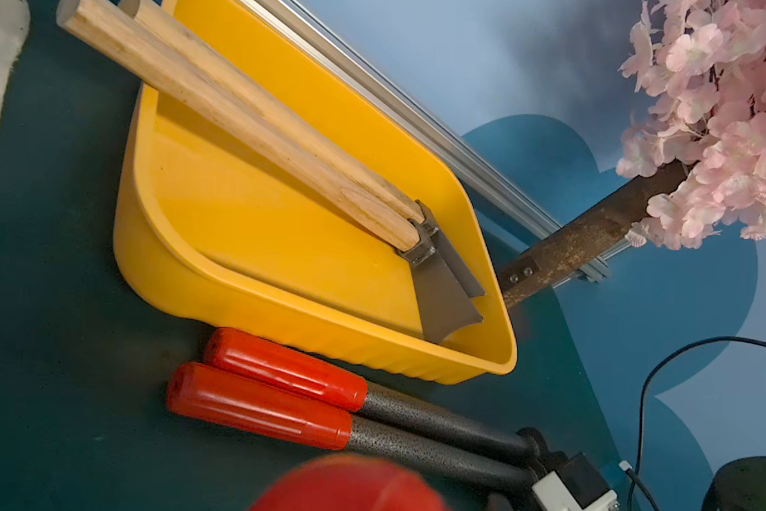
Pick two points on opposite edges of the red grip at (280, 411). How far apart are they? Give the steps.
Actual size ≈ 11.0 cm
Edge pixels: (168, 384), (351, 429)
Size in pixels = √((351 - 168)² + (429 - 384)²) = 188 px
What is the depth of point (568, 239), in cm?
55.1
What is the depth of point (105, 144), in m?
0.282
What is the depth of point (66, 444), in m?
0.202
